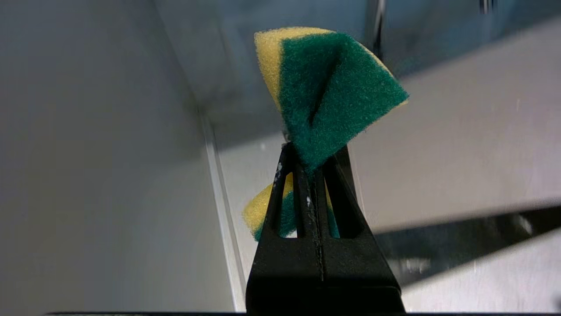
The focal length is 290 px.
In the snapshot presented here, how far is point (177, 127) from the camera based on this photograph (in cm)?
41.8

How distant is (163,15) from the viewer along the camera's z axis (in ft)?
1.495

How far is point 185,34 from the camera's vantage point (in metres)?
0.487

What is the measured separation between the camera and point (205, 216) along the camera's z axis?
16.32 inches

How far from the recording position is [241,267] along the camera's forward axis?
405 mm

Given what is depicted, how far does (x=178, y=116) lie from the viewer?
437mm

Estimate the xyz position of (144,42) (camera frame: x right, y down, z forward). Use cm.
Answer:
(-17.9, -15.7, 37.1)

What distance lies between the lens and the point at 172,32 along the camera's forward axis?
478 millimetres

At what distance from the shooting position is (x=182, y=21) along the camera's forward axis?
47.1 centimetres
